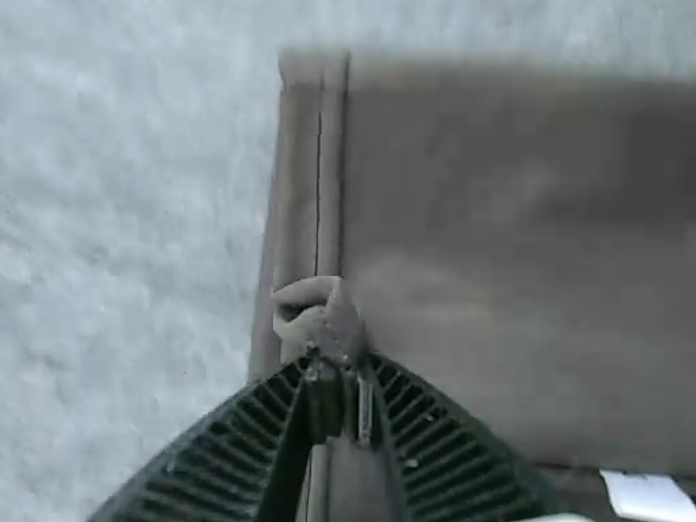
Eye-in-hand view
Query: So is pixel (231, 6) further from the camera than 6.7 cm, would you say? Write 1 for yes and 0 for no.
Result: 1
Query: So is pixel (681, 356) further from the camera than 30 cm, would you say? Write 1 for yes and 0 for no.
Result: 0
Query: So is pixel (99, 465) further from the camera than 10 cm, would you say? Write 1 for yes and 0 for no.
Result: 1
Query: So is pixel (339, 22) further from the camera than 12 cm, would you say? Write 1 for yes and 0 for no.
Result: 1
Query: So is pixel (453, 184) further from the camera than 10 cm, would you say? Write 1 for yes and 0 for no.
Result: 1
